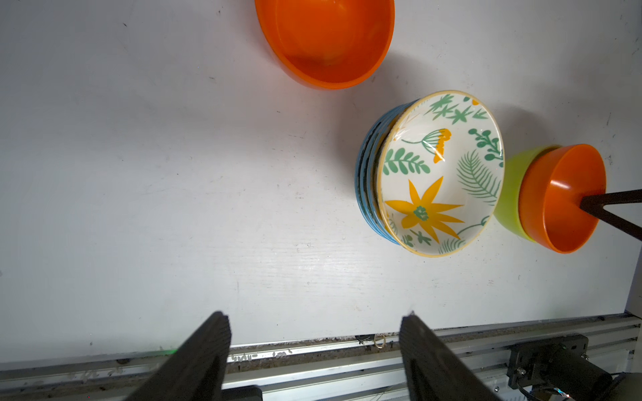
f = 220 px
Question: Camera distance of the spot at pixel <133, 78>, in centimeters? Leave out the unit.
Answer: 18.4

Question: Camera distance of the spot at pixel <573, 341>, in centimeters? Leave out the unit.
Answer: 41.0

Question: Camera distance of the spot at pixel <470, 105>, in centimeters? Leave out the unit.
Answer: 17.5

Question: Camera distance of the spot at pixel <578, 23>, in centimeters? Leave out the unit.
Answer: 33.0

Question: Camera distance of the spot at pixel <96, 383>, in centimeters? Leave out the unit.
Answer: 21.0

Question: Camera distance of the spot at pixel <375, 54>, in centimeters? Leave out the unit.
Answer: 18.9

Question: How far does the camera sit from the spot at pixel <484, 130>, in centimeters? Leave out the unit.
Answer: 18.7

